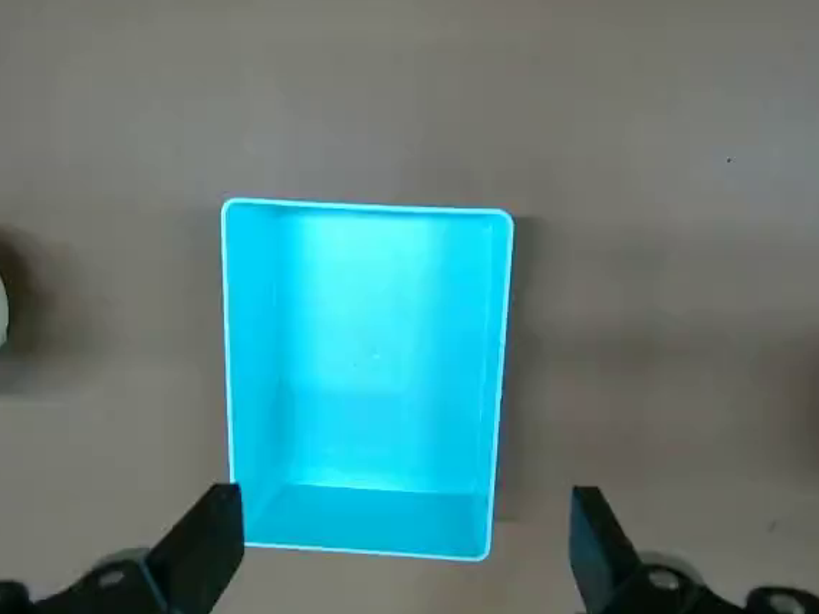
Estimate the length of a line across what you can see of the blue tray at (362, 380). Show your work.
True size ≈ 33.4 cm
Edges: (354, 552), (368, 206)
Size in the image = √((368 − 354)² + (552 − 206)²) = 346 px
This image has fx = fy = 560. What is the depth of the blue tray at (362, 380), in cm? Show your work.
Distance from the camera = focal length × true size / size in the image = 560 × 33.4 / 346 = 54.1 cm
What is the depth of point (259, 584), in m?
0.644
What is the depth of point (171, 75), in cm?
53.6
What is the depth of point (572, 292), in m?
0.561
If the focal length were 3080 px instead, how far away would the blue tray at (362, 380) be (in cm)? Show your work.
Distance from the camera = focal length × true size / size in the image = 3080 × 33.4 / 346 = 297.3 cm
